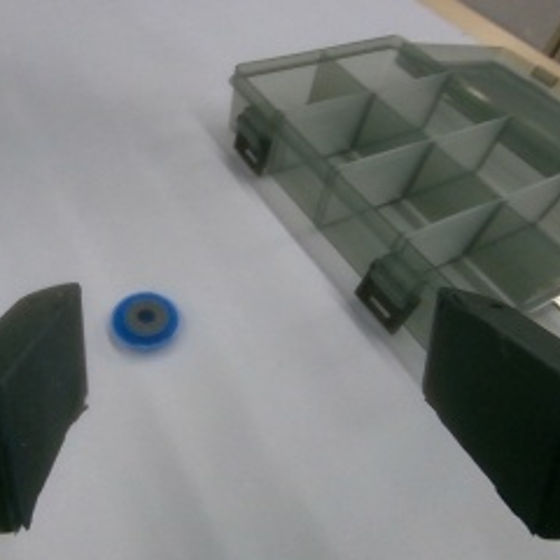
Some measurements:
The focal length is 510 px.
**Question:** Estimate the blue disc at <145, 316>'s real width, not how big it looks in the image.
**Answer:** 2.8 cm

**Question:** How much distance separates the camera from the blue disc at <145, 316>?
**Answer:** 22.2 cm

